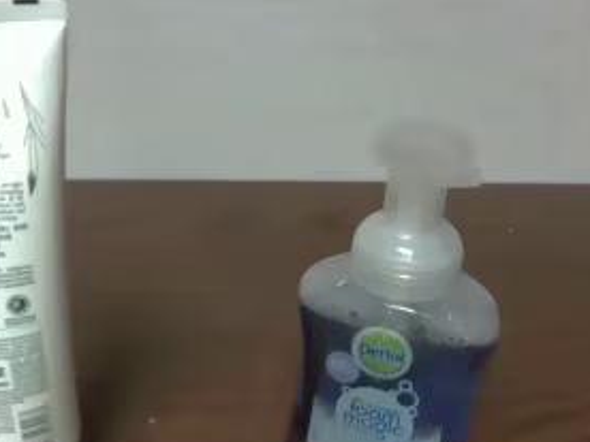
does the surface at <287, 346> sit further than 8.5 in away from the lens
Yes.
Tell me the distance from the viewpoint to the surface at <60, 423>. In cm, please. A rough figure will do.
It's roughly 27 cm from the lens.
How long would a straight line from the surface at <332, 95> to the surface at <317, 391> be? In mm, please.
331 mm or so.
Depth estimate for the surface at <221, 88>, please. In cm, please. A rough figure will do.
It's 57 cm away.
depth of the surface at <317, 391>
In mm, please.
Close to 302 mm.
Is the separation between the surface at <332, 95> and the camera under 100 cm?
Yes.
